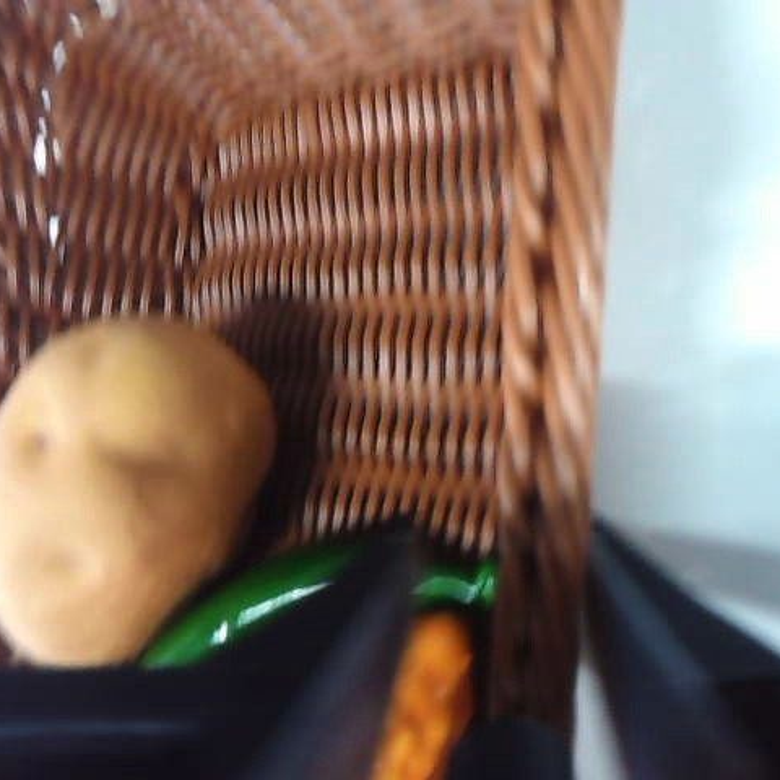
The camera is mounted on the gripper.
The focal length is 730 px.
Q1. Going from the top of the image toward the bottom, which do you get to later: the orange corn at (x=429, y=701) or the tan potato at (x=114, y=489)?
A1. the orange corn

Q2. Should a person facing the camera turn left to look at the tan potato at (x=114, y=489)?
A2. no

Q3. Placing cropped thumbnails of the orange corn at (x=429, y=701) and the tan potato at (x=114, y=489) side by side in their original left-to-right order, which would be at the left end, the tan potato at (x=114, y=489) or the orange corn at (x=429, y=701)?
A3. the tan potato

